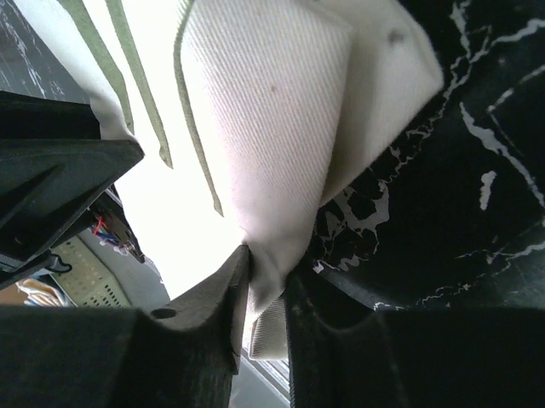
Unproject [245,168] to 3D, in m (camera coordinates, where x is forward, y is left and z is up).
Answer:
(0.101, 0.008, 0.012)

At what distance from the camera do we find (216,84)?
0.086 m

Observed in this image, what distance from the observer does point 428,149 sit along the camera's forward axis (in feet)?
0.271

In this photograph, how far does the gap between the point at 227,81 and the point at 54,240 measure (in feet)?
0.469

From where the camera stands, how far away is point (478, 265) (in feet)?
0.300

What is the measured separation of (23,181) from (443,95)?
17.4 cm

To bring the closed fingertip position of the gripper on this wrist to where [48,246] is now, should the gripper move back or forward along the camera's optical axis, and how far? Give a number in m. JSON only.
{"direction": "forward", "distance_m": 0.022}

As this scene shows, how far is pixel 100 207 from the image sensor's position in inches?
14.00

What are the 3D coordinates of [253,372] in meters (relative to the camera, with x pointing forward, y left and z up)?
(0.329, 0.020, -0.164)

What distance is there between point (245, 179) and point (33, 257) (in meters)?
0.134

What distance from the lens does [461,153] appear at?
78 millimetres

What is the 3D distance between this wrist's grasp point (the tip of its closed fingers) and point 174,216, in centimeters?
6.8

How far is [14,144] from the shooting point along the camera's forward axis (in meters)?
0.143

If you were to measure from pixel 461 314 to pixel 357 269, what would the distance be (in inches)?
3.87

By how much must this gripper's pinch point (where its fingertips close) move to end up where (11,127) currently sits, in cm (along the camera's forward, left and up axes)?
(1.8, 13.0, 6.0)

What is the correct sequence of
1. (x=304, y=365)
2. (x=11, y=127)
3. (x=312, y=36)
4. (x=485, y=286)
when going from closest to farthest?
(x=304, y=365) < (x=312, y=36) < (x=485, y=286) < (x=11, y=127)

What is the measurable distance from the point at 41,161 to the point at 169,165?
0.058 meters

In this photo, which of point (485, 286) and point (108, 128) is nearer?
point (485, 286)

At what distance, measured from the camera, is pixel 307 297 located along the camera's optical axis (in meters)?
0.086

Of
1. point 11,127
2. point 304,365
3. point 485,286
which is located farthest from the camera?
point 11,127

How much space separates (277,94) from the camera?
0.082m

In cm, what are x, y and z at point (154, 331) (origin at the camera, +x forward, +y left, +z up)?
(3.4, 1.2, -1.3)

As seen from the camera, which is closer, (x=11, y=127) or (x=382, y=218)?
(x=382, y=218)

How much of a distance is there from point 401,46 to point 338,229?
6.8cm

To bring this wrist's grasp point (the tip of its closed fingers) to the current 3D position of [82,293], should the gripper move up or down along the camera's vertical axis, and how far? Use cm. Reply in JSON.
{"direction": "down", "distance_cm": 14.4}

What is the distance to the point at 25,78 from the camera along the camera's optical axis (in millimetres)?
311

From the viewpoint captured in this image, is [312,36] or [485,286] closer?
[312,36]
